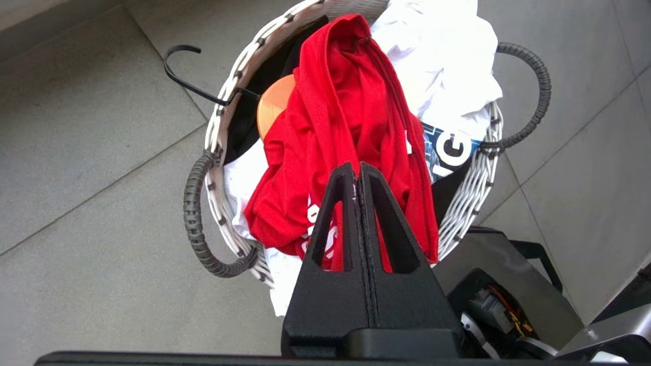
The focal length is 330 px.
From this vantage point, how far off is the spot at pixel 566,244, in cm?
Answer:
111.4
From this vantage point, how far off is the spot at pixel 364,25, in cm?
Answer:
33.8
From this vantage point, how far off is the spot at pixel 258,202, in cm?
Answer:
32.9
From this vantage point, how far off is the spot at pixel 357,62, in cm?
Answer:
34.7
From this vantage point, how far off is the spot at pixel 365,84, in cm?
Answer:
33.7
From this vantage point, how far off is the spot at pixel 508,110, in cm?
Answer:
93.0
